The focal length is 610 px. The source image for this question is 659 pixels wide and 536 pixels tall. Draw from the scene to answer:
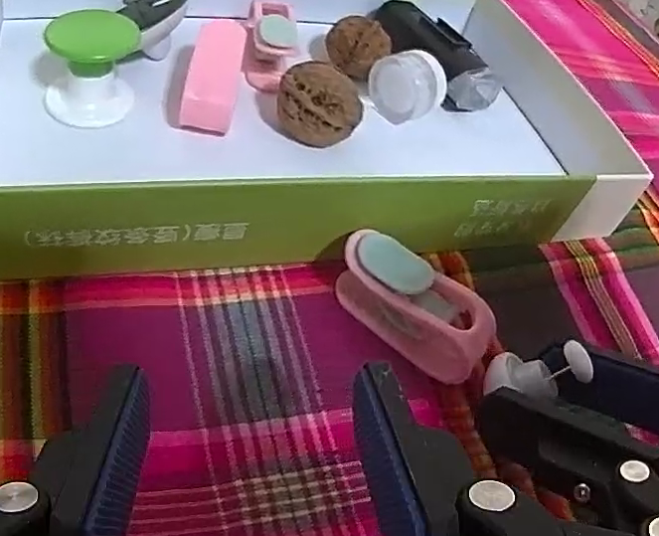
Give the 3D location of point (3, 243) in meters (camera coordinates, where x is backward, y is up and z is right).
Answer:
(-0.138, 0.005, -0.082)

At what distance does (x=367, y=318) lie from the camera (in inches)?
6.84

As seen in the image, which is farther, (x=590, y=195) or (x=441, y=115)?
(x=441, y=115)

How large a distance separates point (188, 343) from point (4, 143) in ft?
0.312

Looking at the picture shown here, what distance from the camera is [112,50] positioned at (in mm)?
179

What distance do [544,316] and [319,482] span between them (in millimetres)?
100

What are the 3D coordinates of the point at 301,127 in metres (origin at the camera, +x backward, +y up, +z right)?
(-0.211, 0.049, -0.009)

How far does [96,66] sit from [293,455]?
136 mm

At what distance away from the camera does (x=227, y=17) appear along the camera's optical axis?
0.258 m

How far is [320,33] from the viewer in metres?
0.271

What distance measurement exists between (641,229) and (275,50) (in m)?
0.175

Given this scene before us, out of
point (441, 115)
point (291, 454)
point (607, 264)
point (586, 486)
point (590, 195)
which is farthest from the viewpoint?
point (441, 115)

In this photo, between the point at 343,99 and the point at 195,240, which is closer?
the point at 195,240

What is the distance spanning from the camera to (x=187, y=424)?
0.145m

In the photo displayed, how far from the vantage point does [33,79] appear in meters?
0.203

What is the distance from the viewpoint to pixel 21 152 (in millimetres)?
180

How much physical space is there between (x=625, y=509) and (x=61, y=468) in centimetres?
10.6

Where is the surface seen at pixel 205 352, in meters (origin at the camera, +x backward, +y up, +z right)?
(-0.159, -0.023, -0.032)

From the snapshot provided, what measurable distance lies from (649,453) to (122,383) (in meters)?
0.111

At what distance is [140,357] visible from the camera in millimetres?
152

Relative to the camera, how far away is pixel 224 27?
0.211m

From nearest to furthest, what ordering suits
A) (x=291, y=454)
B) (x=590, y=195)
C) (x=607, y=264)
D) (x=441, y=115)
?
(x=291, y=454) → (x=590, y=195) → (x=607, y=264) → (x=441, y=115)
